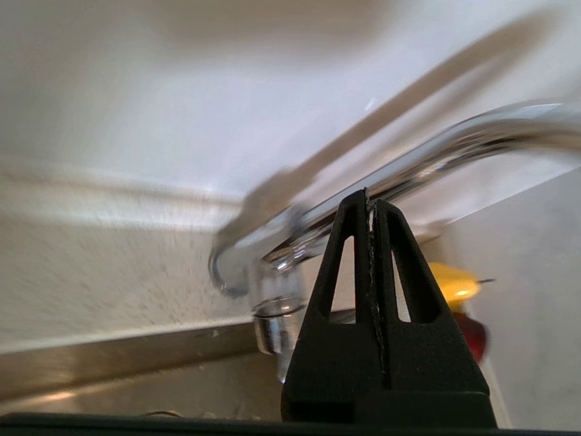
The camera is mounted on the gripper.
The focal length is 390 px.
Of the surface at (141, 149) and the surface at (239, 283), the camera is closer to the surface at (141, 149).
In camera coordinates, the surface at (218, 88) has a depth of 24.8 cm.
The photo places the surface at (259, 162) at a depth of 33.8 cm.
From the lens, the surface at (116, 304) is about 32.7 cm away.
The surface at (120, 41) lies at roughly 20.4 cm from the camera.
